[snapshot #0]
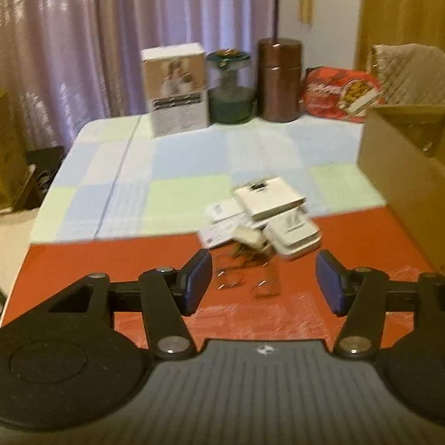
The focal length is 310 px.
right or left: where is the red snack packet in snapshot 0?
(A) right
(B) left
A
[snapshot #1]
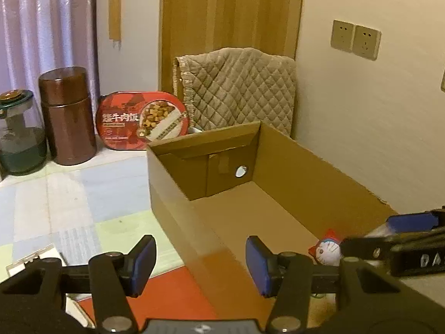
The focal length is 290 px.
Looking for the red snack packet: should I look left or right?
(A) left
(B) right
A
